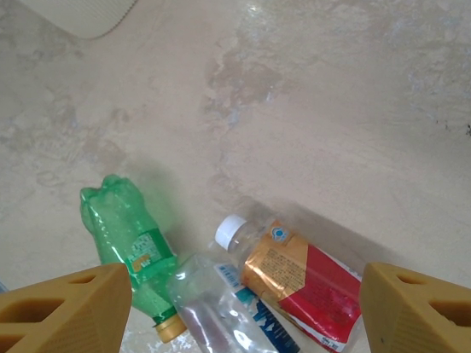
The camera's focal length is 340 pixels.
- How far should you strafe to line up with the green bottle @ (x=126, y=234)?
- For the green bottle @ (x=126, y=234): 109mm to the left.
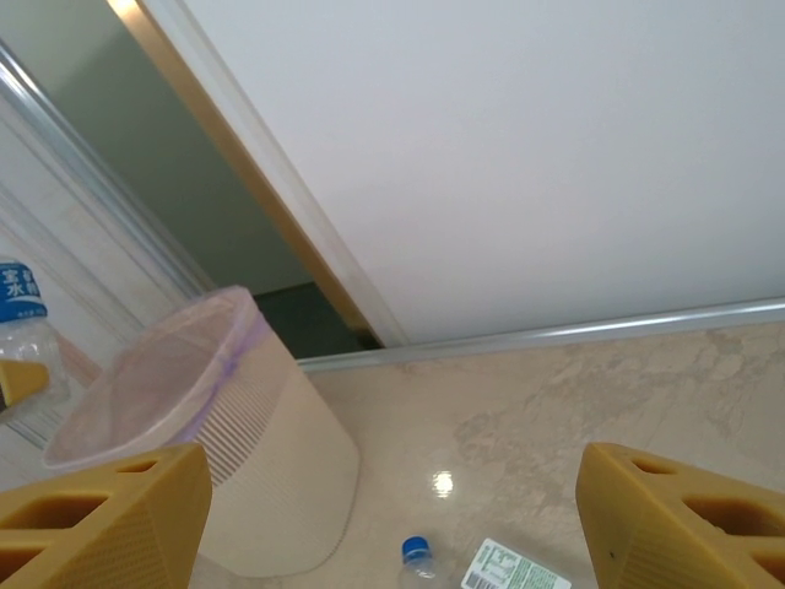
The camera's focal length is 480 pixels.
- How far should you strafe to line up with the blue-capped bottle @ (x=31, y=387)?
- For the blue-capped bottle @ (x=31, y=387): 270mm to the left.
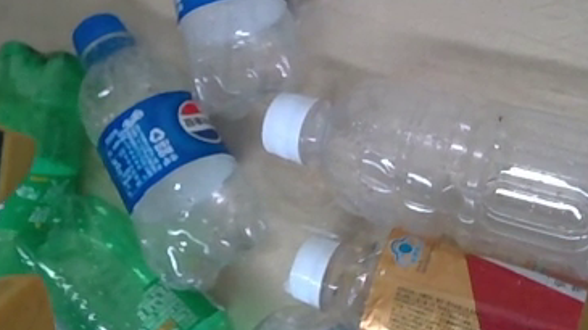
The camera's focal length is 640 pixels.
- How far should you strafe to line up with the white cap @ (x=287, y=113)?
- For the white cap @ (x=287, y=113): 13mm to the left.
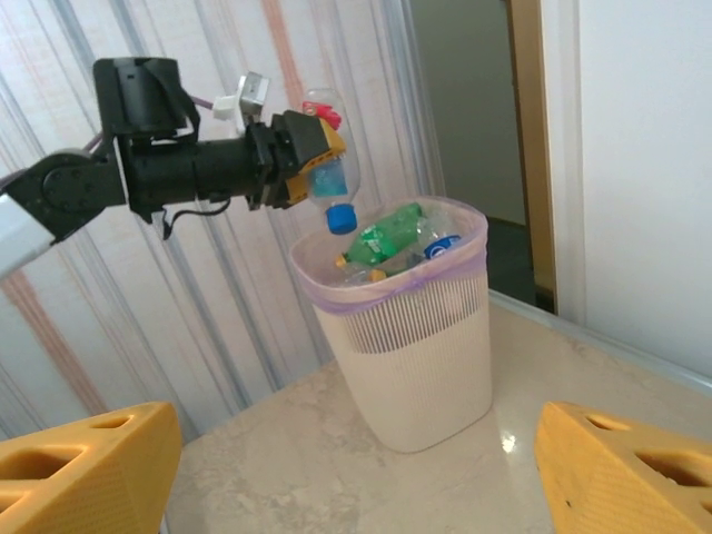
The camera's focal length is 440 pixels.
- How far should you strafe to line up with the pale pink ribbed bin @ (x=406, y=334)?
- For the pale pink ribbed bin @ (x=406, y=334): 60mm to the right.
